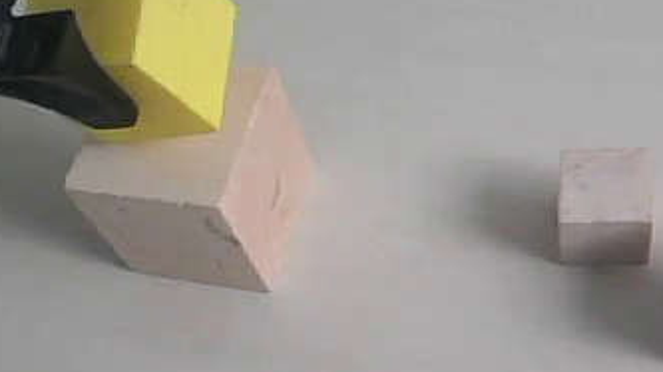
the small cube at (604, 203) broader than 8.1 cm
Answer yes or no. no
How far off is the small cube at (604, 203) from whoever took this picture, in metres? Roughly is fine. Looks like 0.43 m.
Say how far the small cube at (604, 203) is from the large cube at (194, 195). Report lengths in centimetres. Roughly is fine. Around 18 cm.
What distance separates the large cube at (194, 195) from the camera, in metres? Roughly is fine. The depth is 0.43 m.
